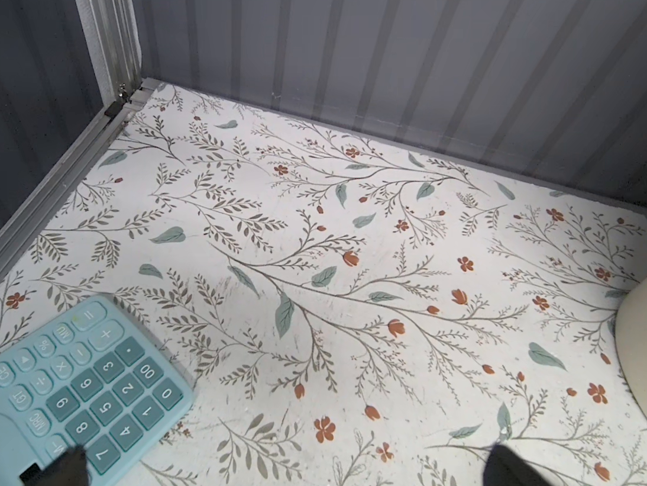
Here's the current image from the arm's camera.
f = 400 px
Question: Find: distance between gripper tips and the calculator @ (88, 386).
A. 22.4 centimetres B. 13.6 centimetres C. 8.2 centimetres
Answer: A. 22.4 centimetres

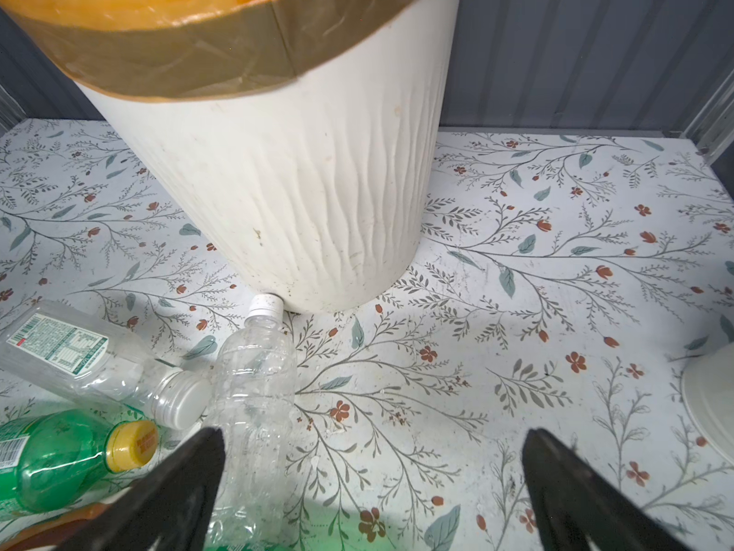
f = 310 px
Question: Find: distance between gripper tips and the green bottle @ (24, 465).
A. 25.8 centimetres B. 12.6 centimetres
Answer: A. 25.8 centimetres

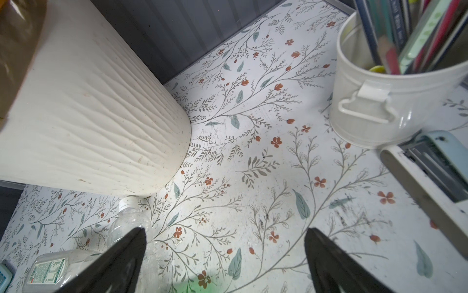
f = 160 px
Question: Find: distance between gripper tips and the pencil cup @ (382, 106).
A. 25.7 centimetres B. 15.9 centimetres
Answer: B. 15.9 centimetres

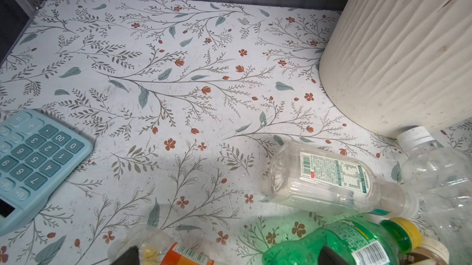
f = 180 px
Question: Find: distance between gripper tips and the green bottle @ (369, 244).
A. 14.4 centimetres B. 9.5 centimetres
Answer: A. 14.4 centimetres

